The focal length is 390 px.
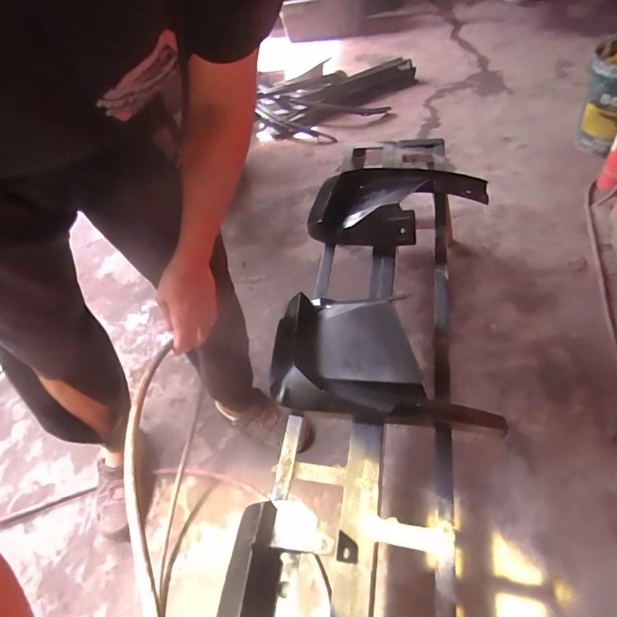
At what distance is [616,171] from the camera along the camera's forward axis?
1162 mm

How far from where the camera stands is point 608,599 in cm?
69.9

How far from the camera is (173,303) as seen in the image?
0.585 meters

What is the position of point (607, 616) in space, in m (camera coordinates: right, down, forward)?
(0.530, 0.547, 0.685)

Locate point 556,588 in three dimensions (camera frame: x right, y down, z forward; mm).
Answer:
(463, 523, 720)

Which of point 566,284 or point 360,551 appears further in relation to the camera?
point 566,284

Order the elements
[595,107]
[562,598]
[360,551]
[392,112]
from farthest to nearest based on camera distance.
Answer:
[392,112], [595,107], [562,598], [360,551]

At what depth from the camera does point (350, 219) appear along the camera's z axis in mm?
844

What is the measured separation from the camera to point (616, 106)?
122.1cm

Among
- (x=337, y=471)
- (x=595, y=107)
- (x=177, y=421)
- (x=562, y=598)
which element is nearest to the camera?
(x=337, y=471)

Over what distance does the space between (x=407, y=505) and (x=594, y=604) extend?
0.350 meters

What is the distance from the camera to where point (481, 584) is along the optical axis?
29.45 inches

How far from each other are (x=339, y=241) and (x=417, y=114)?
127.9 centimetres

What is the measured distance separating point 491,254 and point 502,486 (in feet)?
2.250

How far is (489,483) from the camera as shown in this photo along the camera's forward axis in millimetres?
842

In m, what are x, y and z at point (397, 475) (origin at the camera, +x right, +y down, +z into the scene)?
(0.208, 0.390, 0.903)

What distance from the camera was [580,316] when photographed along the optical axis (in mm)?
1084

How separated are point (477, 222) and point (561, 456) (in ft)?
2.536

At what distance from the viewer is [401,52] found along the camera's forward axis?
2247 mm

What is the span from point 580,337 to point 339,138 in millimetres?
1245

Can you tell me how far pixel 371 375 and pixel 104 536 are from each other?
0.762 m

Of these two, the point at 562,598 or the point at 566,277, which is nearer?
the point at 562,598
